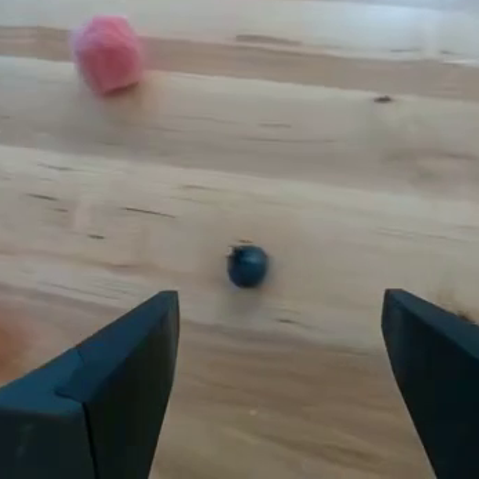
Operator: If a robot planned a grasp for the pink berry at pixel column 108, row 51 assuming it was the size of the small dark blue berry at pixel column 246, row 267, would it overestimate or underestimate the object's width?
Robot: underestimate
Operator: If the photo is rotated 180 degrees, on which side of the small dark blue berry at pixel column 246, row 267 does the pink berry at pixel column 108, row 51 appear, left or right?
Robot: right
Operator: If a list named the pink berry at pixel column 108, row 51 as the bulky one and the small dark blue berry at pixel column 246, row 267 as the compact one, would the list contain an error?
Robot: no
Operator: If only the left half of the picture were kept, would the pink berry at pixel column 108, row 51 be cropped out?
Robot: no
